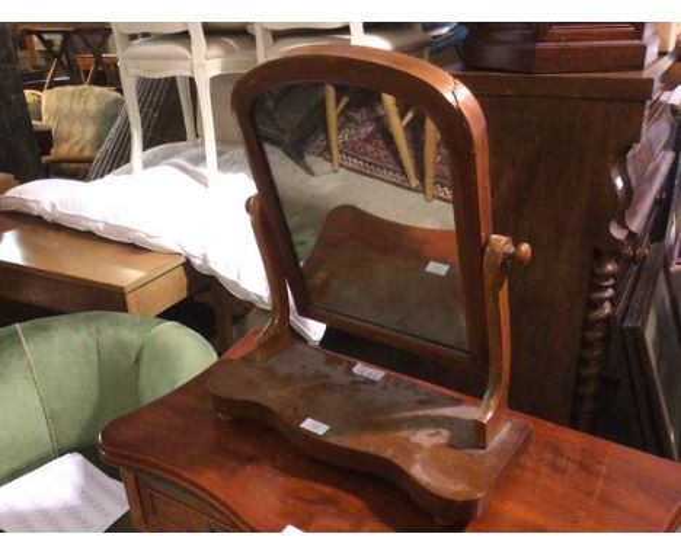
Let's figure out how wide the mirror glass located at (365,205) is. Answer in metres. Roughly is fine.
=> 0.26
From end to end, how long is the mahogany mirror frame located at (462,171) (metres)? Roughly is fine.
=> 0.48
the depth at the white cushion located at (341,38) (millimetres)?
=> 2666
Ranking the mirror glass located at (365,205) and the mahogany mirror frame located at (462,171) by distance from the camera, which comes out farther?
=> mirror glass
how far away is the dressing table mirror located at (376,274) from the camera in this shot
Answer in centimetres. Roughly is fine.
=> 150
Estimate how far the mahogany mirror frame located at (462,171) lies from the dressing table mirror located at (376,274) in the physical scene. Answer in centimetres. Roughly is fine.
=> 31
